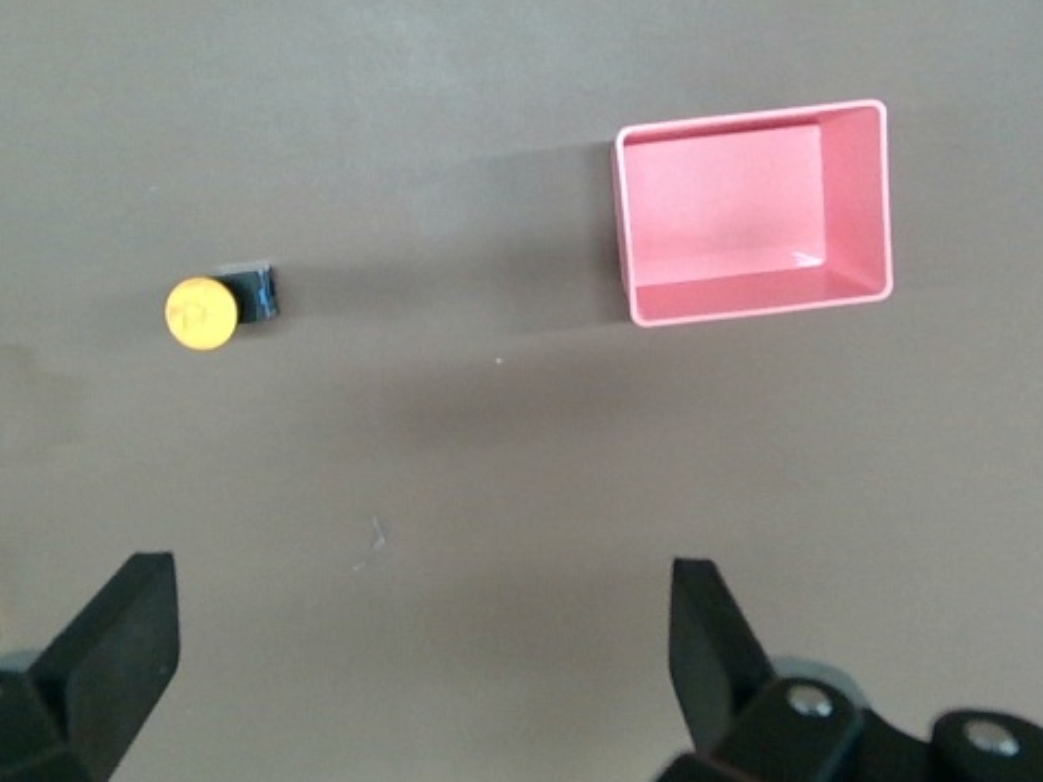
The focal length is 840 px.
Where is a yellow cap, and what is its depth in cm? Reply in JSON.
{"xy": [200, 313], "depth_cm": 44.9}
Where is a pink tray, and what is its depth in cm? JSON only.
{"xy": [755, 211], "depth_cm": 51.9}
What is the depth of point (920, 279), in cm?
52.8
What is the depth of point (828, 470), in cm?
54.7
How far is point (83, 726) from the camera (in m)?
0.12
